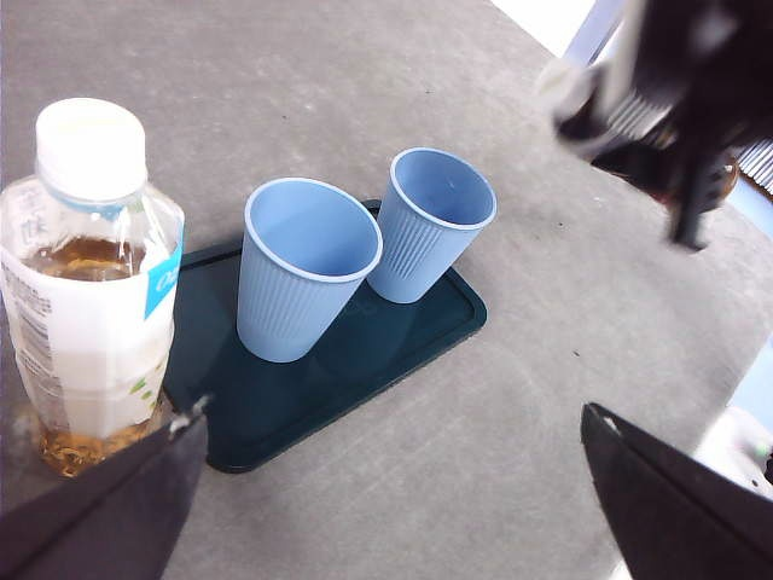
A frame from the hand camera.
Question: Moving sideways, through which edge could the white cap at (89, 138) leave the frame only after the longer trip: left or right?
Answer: Right.

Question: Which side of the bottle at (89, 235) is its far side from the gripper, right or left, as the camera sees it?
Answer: Left.

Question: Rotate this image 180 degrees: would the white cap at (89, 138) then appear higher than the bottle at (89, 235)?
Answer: No.

